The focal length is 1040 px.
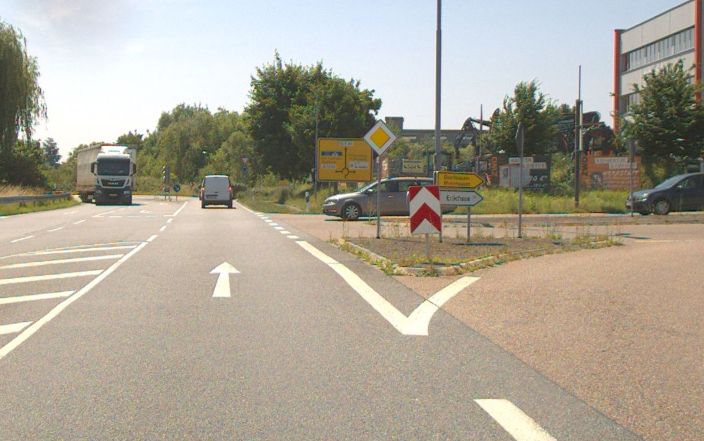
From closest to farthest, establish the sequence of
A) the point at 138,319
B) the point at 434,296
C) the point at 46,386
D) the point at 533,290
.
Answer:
1. the point at 46,386
2. the point at 138,319
3. the point at 434,296
4. the point at 533,290

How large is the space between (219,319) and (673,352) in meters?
4.68

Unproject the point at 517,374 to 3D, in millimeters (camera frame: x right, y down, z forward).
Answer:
(1319, 1178, 8605)

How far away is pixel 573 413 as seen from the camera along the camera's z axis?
285 inches

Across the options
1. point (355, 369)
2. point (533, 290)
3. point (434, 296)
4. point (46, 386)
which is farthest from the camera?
point (533, 290)

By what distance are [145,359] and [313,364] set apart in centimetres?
147

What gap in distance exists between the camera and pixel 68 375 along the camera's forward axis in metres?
8.26

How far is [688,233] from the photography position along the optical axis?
29265 mm

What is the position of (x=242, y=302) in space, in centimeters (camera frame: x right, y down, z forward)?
(-138, 99, 1307)

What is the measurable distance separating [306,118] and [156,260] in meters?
51.8

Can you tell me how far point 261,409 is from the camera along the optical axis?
7189mm

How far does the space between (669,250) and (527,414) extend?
17.4 metres

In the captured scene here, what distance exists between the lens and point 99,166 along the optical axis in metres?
69.7

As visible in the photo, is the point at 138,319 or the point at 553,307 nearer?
the point at 138,319

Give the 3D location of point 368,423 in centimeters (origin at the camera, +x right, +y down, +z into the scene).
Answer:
(10, 125, 688)

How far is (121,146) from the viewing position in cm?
7250

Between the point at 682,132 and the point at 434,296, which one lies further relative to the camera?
the point at 682,132

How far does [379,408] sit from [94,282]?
9456mm

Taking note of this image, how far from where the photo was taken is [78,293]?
46.4 feet

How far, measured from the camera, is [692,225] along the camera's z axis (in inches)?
1257

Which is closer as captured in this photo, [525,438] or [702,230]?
[525,438]

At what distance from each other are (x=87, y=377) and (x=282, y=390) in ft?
5.43

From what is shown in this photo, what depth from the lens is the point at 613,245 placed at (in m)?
24.9
